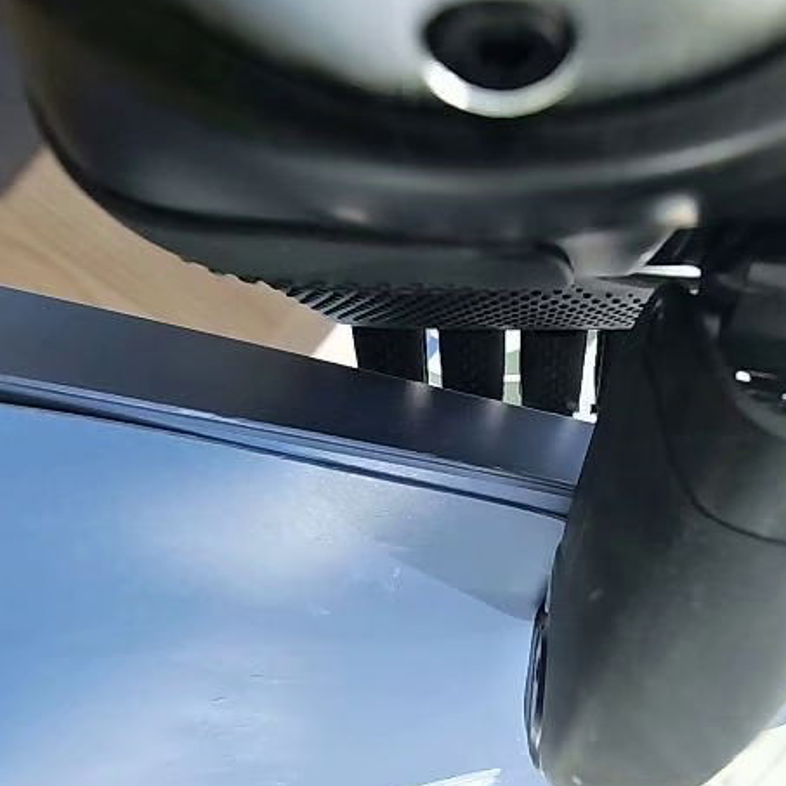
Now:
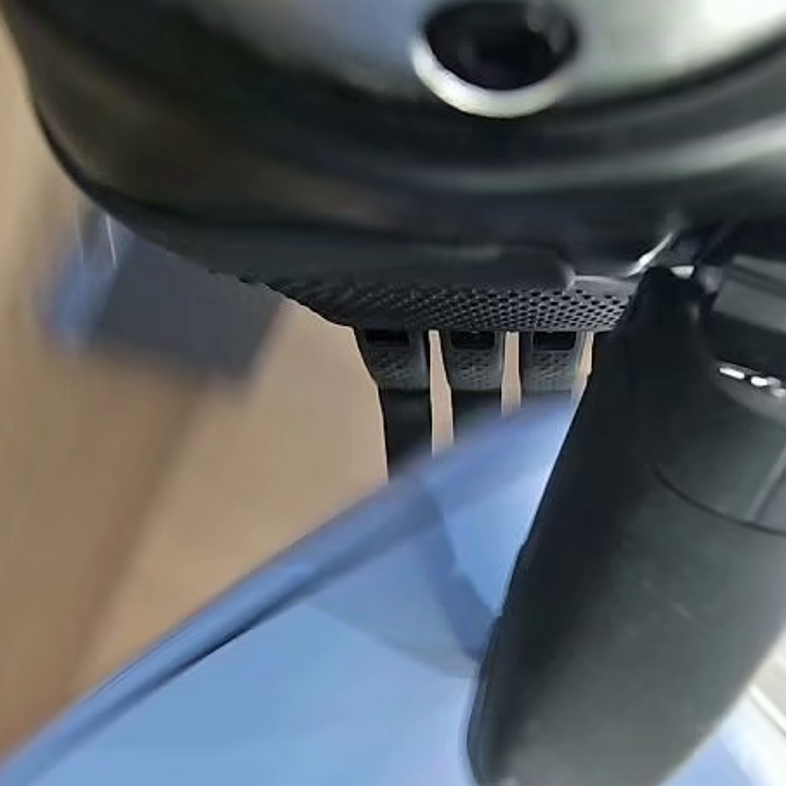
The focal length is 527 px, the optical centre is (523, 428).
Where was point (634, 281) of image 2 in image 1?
on the gripper
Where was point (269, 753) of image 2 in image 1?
out of view
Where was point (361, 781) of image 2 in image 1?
out of view
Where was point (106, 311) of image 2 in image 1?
out of view
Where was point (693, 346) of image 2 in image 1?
on the gripper
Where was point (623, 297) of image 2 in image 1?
on the gripper
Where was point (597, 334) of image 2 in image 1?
on the gripper
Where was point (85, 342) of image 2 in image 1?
out of view
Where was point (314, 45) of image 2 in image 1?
on the gripper
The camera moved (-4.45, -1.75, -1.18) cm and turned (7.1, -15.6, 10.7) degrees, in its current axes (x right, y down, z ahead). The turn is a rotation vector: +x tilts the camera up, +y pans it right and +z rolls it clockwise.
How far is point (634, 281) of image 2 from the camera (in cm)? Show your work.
In image 1: it moves with the camera, so can't triangulate
Depth by eye ≈ 7.6 cm
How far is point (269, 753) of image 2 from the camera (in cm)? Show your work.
In image 1: out of view, so can't triangulate
Depth by eye ≈ 13.9 cm
